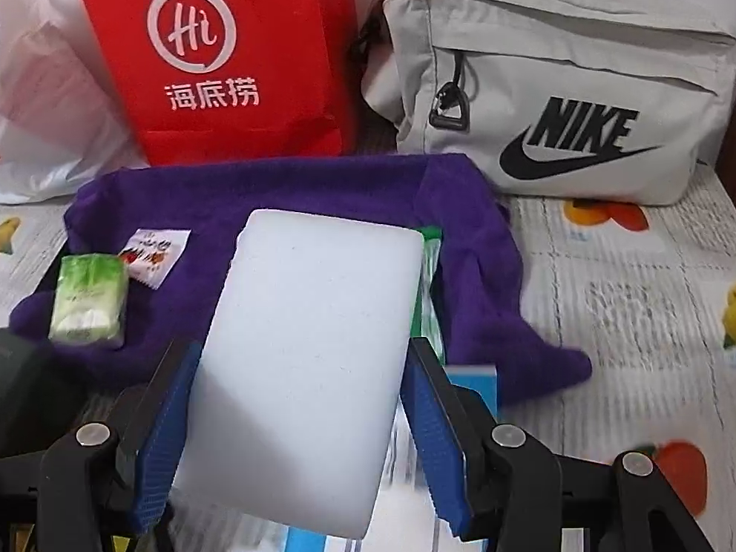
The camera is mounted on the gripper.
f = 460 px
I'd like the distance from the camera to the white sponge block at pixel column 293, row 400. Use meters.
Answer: 0.103
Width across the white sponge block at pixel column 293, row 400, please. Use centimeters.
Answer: 4.8
